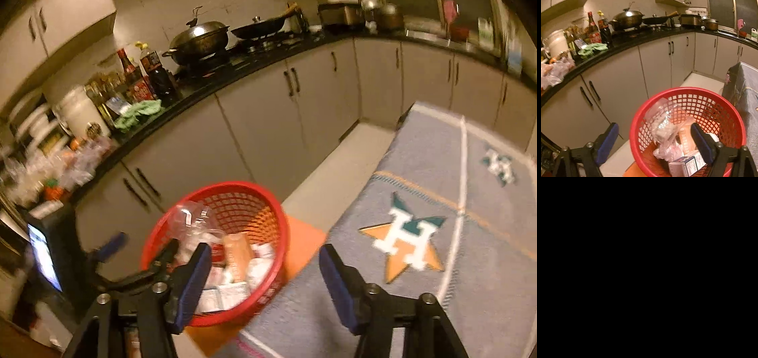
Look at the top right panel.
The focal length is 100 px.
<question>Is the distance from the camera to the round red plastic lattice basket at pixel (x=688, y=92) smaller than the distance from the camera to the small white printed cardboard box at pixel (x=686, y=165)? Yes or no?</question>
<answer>no</answer>
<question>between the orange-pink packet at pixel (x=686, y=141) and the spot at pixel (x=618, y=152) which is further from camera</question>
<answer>the spot at pixel (x=618, y=152)</answer>
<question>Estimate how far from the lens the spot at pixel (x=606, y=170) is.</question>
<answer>about 60.4 centimetres</answer>
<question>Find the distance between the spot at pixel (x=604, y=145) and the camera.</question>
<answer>about 7.1 centimetres</answer>
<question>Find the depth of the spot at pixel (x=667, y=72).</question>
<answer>about 100.4 centimetres</answer>
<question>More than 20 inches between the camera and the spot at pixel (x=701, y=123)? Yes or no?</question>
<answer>no</answer>
